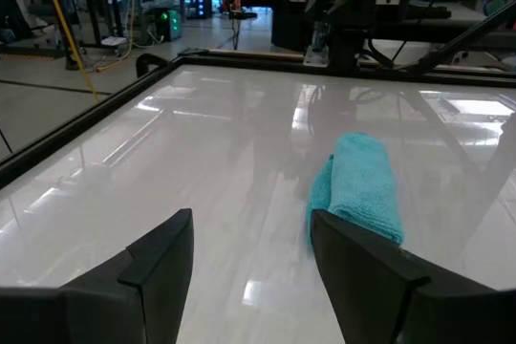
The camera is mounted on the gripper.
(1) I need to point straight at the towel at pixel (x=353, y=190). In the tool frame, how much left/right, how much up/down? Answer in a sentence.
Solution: It's 98 millimetres right and 47 millimetres down.
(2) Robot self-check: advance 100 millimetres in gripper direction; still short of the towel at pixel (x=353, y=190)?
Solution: yes
